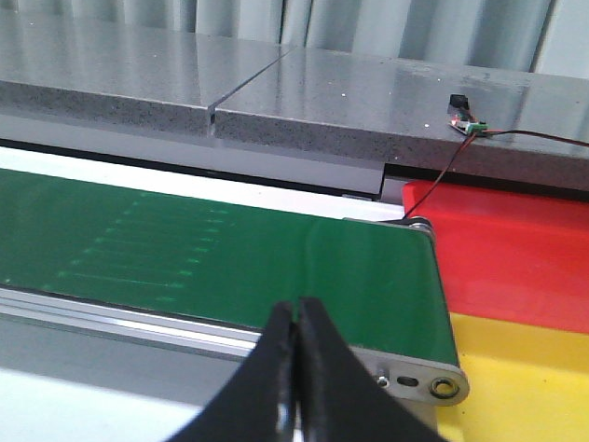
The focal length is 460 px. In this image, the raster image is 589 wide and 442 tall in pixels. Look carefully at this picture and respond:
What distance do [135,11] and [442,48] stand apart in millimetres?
809

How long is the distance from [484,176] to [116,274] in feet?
1.42

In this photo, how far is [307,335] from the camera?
9.4 cm

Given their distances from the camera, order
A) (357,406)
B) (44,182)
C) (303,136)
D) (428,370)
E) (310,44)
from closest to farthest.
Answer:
(357,406)
(428,370)
(44,182)
(303,136)
(310,44)

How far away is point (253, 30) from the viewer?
3.802 feet

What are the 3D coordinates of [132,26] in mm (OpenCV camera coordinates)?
(-396, -475, 1120)

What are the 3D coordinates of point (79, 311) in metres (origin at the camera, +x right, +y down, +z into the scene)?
(-0.129, 0.055, 0.280)

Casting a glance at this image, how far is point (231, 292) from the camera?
0.968 ft

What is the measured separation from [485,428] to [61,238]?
31.7 centimetres

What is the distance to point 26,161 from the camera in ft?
2.02

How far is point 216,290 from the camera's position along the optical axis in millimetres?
296

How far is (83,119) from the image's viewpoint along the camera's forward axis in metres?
0.60

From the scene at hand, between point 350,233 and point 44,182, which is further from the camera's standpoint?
point 44,182

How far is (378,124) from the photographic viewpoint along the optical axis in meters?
0.56

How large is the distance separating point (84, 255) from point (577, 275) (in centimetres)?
45.9

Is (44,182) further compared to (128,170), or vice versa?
(128,170)

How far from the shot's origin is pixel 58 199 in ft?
1.26

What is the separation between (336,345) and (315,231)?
28.2 cm

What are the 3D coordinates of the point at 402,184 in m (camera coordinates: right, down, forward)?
(0.137, -0.047, 0.582)

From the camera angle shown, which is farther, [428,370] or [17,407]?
[17,407]

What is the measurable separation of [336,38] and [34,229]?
39.37 inches

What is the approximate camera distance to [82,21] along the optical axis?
1.12m

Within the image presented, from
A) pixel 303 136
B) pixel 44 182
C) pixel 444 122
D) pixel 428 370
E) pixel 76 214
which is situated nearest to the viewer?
pixel 428 370
